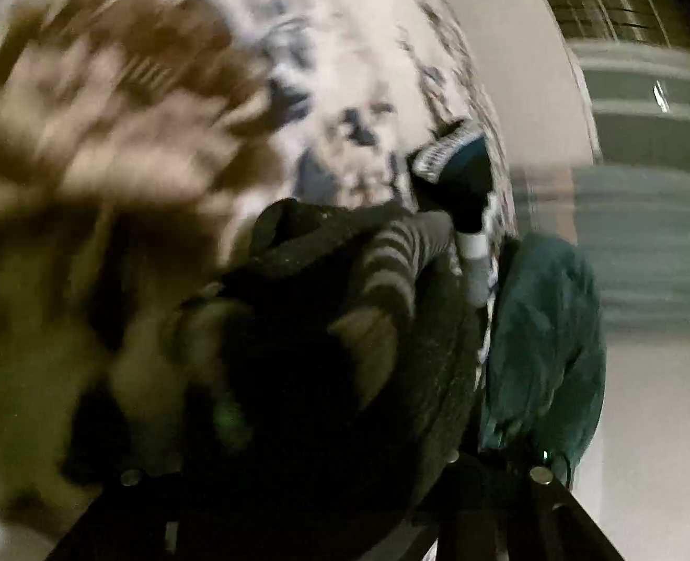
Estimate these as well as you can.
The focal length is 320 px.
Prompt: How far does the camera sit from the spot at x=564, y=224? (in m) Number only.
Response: 1.215

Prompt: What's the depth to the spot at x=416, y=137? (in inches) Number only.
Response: 12.4

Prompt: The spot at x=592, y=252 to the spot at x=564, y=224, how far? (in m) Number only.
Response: 0.199

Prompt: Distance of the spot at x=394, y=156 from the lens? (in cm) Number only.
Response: 26.3

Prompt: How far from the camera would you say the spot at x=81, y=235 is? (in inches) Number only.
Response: 2.8

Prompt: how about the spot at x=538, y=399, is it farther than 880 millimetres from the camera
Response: no

